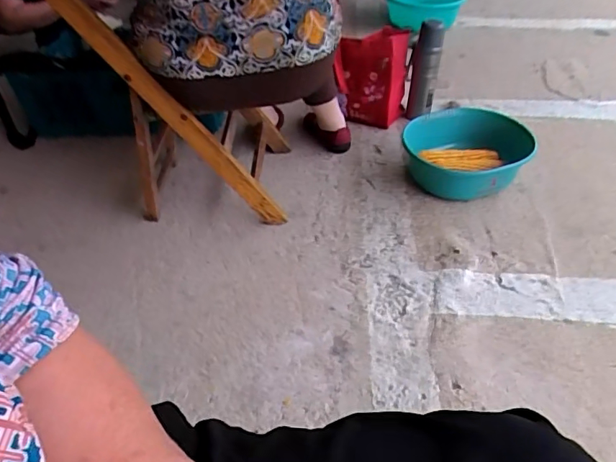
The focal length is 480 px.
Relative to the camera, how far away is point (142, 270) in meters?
1.13

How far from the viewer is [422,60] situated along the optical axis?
1476 millimetres

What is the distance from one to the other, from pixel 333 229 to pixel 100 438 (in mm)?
940

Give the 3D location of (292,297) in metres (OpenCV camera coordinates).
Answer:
(-0.032, 0.138, 1.000)

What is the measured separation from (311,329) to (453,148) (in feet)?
2.17

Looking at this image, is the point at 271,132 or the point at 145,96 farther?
the point at 271,132

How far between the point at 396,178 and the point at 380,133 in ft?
0.85

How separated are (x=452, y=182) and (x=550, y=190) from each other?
0.31 m

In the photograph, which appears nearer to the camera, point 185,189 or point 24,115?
point 185,189

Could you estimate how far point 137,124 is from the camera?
104.3cm

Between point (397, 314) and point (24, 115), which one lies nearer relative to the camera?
point (397, 314)

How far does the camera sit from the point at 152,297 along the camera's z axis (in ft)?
3.54

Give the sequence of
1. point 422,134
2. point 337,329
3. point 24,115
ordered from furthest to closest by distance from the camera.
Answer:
point 24,115 → point 422,134 → point 337,329

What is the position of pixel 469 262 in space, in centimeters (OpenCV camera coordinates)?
(34.7, 6.7, 102.6)

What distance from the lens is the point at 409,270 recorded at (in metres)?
1.02

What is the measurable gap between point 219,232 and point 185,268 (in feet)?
0.48

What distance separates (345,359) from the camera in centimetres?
87.8

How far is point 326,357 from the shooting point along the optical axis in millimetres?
888

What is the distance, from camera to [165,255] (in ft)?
3.74

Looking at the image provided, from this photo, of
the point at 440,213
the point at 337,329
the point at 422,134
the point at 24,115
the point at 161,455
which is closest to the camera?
the point at 161,455

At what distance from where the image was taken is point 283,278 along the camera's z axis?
1.04 m

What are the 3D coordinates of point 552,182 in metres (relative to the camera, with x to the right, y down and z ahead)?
(0.651, -0.129, 1.265)

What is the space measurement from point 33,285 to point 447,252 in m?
0.89
